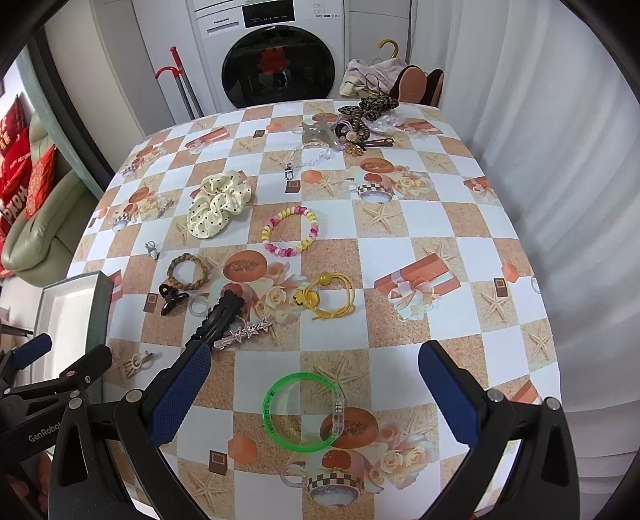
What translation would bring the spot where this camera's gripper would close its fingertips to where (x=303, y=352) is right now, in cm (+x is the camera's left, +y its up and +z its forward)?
(1.2, -4.0, 10.2)

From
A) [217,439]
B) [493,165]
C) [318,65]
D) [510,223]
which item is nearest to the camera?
[217,439]

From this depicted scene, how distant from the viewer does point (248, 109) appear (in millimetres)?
460

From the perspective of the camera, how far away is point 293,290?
10.35 inches

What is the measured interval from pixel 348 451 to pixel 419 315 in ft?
0.509

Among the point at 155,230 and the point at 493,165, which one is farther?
the point at 493,165

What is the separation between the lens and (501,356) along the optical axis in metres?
0.208

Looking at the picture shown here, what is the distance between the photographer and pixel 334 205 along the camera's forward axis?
1.033 feet

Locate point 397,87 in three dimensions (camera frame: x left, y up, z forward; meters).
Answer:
(-0.281, 0.627, 0.617)

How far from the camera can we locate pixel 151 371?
22.3cm

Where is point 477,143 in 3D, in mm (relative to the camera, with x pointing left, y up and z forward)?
(-454, 360, 500)

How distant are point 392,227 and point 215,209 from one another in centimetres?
22.3

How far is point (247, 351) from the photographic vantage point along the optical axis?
23.3 cm

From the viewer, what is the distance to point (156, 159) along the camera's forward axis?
0.415 m

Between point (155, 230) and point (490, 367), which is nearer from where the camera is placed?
point (490, 367)

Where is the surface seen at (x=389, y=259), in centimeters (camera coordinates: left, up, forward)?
(-8.6, 1.6, 27.3)

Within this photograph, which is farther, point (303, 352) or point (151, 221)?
point (151, 221)

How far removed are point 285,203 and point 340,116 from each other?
0.859 feet

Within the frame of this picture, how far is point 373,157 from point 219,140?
301 mm

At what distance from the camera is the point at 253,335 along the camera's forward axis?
241 millimetres

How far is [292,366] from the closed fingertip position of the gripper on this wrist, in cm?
11.2

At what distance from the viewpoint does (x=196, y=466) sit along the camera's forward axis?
17.4 cm

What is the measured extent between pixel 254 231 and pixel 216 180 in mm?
85

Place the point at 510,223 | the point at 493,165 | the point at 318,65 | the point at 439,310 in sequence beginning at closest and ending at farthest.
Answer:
1. the point at 439,310
2. the point at 510,223
3. the point at 493,165
4. the point at 318,65

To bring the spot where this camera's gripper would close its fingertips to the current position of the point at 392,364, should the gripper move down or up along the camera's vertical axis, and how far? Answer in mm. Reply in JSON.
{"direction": "down", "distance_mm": 52}

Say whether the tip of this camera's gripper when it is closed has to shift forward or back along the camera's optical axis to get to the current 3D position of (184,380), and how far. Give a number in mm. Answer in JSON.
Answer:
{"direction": "back", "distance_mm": 49}

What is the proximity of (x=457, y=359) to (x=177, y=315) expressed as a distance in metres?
0.315
